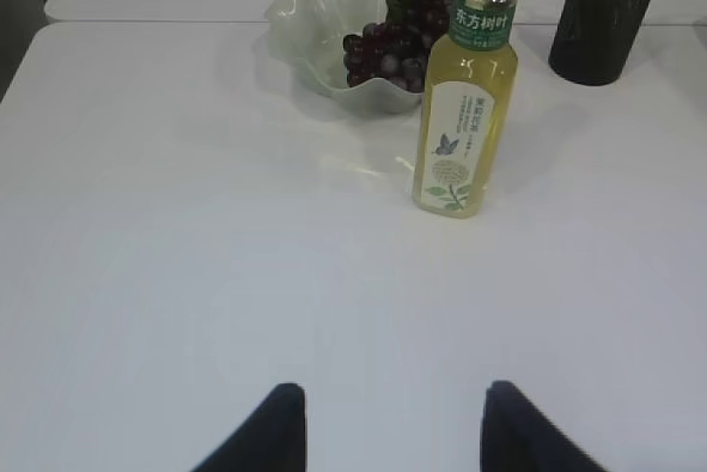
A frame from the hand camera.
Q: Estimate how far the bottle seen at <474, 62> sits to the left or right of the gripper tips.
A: 5.0 centimeters to the right
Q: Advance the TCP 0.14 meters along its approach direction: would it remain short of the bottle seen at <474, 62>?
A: Yes
